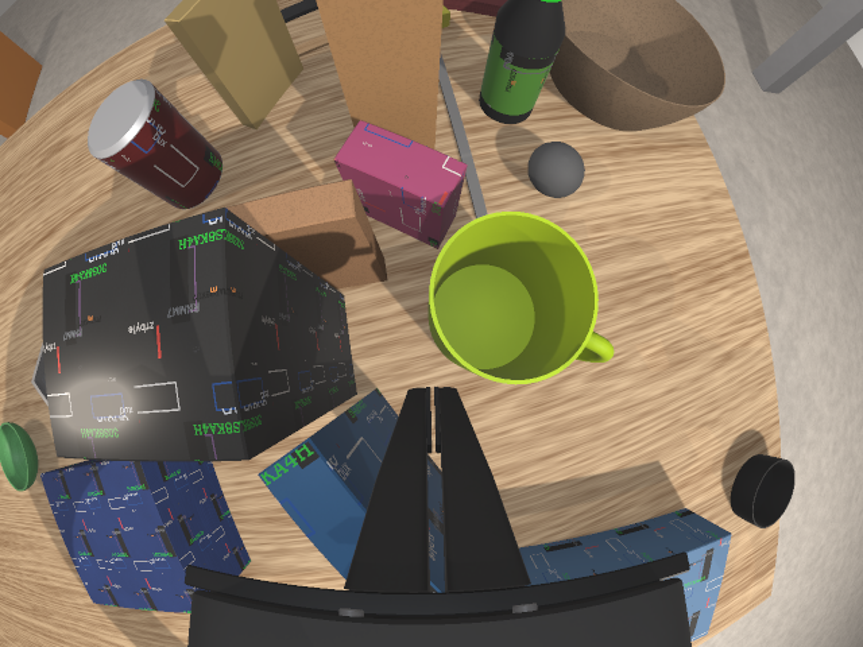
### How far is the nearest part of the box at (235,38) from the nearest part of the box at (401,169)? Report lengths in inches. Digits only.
5.2

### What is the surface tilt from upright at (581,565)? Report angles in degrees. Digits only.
0

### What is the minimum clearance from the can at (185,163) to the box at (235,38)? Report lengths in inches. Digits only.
1.3

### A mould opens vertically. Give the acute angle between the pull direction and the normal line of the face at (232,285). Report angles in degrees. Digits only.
89

